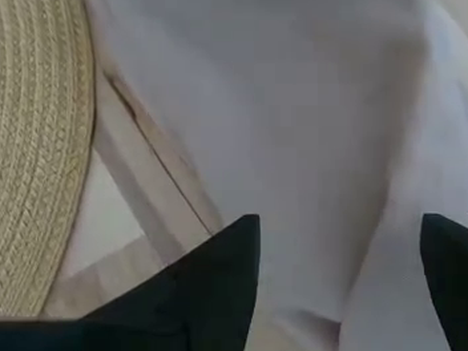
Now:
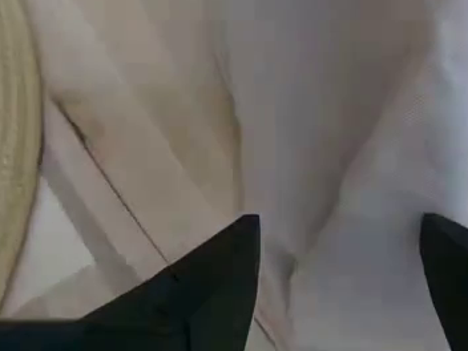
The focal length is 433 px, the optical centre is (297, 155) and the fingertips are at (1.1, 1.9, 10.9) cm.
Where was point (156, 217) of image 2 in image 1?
[201, 192]
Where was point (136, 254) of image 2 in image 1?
[182, 228]
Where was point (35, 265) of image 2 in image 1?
[88, 235]
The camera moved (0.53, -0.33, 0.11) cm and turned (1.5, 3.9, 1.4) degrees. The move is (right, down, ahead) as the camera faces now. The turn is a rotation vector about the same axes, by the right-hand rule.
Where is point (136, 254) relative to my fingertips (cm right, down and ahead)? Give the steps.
Match in image 1: (182, 228)
Lens distortion: small
With the camera's turn undone = (182, 228) rotated by (-1.5, -3.9, -1.4) degrees = (151, 245)
Disparity in x = 151 - 136 = 15 px
Pixels from centre = 151 - 297 = -146 px
Depth = (focal length * move right - pixels from centre * move ahead) / disparity = (433 * 0.53 - (-146) * 0.11) / 15 = (229.49 - (-16.06)) / 15 = 245.55 / 15 = 16.4 cm
Right of the camera = (x - centre x) * depth / focal length = (136 - 297) * 16.4 / 433 = -6.1 cm
Down from the camera = (y - centre y) * depth / focal length = (254 - 155) * 16.4 / 433 = 3.7 cm
From the fingertips = (right, down, depth) - fingertips = (-6.1, 3.7, 16.4) - (1.1, 1.9, 10.9) = (-7.2, 1.8, 5.5) cm
Between the fingers? no
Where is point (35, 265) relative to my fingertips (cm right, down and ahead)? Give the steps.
Match in image 1: (88, 235)
Lens distortion: small, but the point shifts too little to triangulate reliably
Depth by eye ≈ 14.6 cm
Right of the camera = (x - centre x) * depth / focal length = (35 - 297) * 14.6 / 433 = -8.8 cm
Down from the camera = (y - centre y) * depth / focal length = (265 - 155) * 14.6 / 433 = 3.7 cm
From the fingertips = (right, down, depth) - fingertips = (-8.8, 3.7, 14.6) - (1.1, 1.9, 10.9) = (-9.9, 1.8, 3.7) cm
Between the fingers? no
